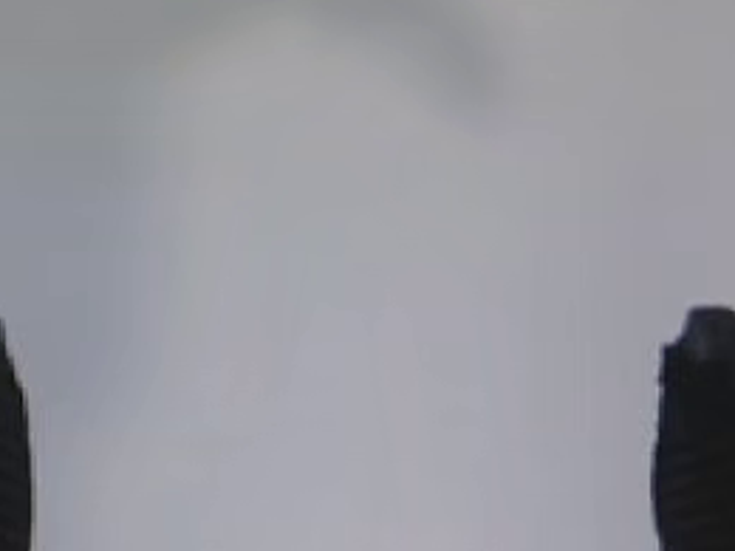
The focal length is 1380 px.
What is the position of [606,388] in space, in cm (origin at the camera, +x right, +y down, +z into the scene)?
(4.9, 2.3, 29.5)

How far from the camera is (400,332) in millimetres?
291

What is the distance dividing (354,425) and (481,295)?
37 millimetres

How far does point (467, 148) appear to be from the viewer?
288mm

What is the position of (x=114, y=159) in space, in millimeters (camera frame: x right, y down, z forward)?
(-52, -24, 283)

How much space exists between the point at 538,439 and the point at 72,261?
0.336 ft

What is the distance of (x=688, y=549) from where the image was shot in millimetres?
116

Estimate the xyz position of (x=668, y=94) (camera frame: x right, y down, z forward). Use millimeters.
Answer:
(63, -38, 289)

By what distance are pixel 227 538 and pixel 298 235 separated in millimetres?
62

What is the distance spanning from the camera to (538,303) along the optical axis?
29.2 cm

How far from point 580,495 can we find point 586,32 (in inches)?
3.76

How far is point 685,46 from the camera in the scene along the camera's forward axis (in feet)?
0.947

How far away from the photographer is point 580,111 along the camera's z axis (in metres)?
0.289

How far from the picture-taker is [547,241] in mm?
291

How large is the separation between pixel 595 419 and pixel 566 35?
0.261 feet

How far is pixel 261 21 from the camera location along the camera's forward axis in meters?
0.282

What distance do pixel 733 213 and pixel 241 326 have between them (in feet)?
0.344

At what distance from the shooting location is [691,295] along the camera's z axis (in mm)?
294
